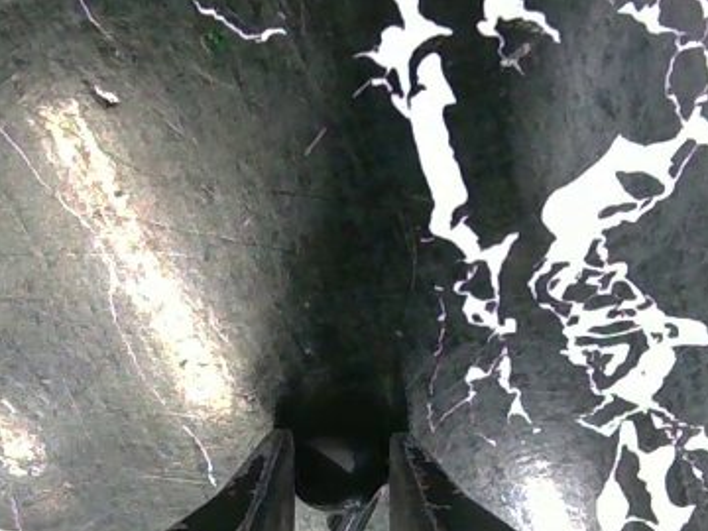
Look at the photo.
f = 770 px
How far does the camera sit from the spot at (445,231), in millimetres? 131mm
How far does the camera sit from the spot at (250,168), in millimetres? 127mm
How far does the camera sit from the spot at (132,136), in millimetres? 125mm
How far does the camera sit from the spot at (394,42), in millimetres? 119mm
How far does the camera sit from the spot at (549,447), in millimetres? 149mm
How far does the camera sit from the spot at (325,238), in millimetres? 132mm
